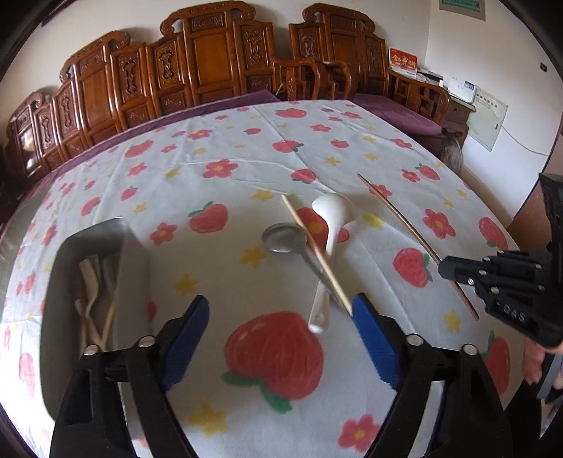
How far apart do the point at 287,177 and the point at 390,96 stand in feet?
4.72

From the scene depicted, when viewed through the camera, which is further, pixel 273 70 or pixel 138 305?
pixel 273 70

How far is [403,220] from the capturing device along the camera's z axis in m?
0.24

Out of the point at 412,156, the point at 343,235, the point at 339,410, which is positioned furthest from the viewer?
the point at 412,156

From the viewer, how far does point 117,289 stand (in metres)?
0.13

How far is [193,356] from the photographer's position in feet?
0.50

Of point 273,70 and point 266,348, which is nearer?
point 266,348

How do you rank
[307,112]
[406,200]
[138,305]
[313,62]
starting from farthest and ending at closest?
[313,62]
[307,112]
[406,200]
[138,305]

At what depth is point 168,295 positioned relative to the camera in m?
0.19

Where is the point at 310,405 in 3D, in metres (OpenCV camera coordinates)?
(0.022, 0.126, 0.128)

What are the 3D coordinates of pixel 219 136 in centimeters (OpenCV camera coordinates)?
(-12.5, -20.9, 39.3)

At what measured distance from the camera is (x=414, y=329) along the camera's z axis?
16.1cm

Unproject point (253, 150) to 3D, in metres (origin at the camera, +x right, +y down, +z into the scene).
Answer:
(-0.048, -0.154, 0.350)

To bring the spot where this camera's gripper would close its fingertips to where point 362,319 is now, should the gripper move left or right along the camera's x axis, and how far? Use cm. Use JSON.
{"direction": "right", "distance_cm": 4.0}

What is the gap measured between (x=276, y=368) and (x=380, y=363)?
10.1 centimetres

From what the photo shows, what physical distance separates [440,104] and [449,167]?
63.5 centimetres

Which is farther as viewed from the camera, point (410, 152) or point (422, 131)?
point (422, 131)

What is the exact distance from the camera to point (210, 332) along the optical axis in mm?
166

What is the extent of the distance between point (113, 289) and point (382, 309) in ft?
0.92

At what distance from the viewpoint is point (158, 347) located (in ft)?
0.21

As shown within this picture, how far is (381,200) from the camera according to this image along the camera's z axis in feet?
0.88

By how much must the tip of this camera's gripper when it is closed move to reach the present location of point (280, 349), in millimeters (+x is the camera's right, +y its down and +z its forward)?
(-1, 54, 28)

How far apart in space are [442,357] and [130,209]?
36.9 centimetres

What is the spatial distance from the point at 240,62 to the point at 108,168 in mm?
955

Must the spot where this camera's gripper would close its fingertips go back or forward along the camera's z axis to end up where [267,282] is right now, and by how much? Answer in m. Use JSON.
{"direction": "forward", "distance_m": 0.067}

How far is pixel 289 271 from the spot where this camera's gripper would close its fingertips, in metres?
0.07

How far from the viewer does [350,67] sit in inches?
22.79
